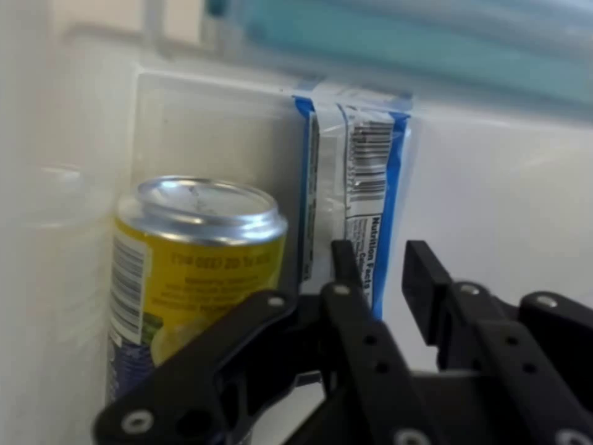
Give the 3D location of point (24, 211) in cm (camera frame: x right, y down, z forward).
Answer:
(-10.4, -0.4, 17.3)

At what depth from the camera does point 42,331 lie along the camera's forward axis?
18.9 cm

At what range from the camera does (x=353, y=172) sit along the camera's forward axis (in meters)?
0.185

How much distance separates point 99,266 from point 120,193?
33 mm

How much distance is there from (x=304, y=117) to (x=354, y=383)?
12.6 centimetres

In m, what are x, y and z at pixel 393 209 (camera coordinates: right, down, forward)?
(0.043, -0.006, 0.202)

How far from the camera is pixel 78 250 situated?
18.3cm

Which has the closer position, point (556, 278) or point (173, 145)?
point (173, 145)

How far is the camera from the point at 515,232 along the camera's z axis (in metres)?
0.245

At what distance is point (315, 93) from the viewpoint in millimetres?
190

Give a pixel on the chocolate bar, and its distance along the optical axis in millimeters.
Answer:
[370,178], 188 millimeters

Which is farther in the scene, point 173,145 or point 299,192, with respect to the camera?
point 299,192

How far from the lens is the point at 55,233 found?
0.179m

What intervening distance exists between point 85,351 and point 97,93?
0.360 feet

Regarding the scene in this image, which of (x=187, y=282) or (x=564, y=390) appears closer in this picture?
(x=564, y=390)

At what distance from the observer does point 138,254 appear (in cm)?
13.7

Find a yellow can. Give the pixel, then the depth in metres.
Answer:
(201,266), 0.136 metres

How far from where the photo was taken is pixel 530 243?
0.821 feet

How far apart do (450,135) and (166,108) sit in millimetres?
130
